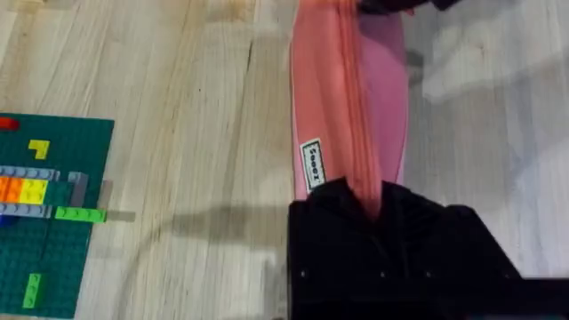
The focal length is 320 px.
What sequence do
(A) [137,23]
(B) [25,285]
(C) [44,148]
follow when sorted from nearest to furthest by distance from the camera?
(B) [25,285] < (C) [44,148] < (A) [137,23]

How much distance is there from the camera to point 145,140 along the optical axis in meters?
0.28

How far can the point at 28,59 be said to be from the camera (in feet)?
0.99

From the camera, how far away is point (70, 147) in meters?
0.28

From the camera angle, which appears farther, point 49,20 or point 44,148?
point 49,20

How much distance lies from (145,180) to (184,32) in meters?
0.14

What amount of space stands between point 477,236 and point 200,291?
0.667ft

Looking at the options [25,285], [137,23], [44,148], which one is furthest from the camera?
[137,23]

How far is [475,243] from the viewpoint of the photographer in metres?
0.11

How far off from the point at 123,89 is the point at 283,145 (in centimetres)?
15.4

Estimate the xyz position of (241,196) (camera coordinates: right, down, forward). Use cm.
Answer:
(-3.4, 2.7, 26.7)

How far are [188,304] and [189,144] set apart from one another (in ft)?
0.42

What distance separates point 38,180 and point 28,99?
12.4 centimetres

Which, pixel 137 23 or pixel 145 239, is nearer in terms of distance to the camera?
pixel 145 239

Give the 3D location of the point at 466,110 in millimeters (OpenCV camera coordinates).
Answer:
(160, -46, 282)

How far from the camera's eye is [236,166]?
0.896ft

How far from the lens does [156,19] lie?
1.011ft

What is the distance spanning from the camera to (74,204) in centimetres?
21.6

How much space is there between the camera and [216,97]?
0.29 meters

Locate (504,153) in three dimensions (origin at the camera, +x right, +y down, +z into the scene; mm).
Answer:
(187, -8, 272)

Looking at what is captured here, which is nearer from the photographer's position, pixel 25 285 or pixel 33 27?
pixel 25 285

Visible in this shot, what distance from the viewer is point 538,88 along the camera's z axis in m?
0.29

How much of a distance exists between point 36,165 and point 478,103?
38.2 centimetres
